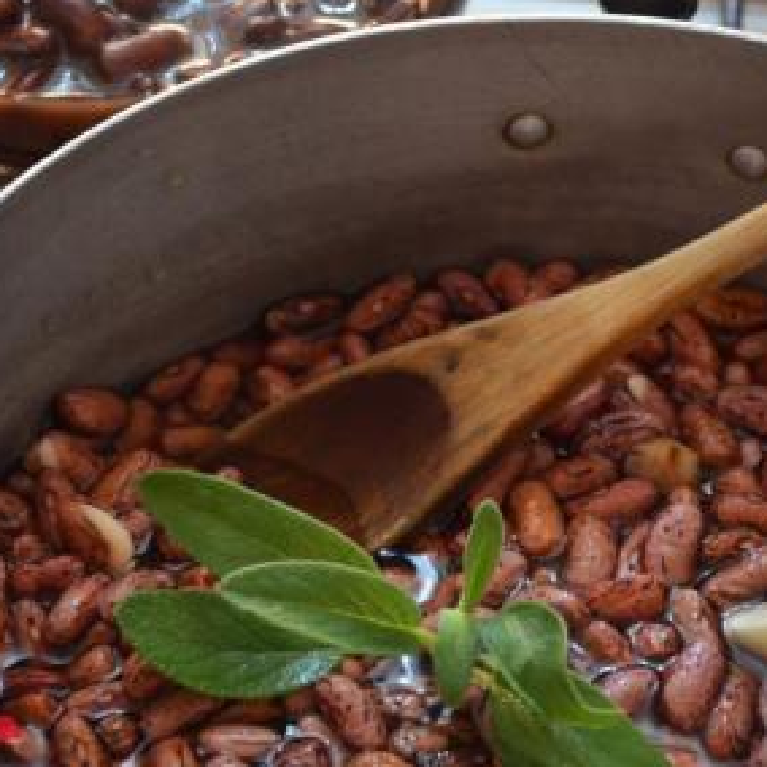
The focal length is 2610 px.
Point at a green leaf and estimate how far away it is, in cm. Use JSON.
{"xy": [241, 525], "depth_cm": 46.8}
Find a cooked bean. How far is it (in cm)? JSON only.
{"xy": [71, 17], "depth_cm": 60.3}
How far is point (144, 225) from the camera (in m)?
0.541
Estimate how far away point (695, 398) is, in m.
0.555
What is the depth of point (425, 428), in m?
0.529
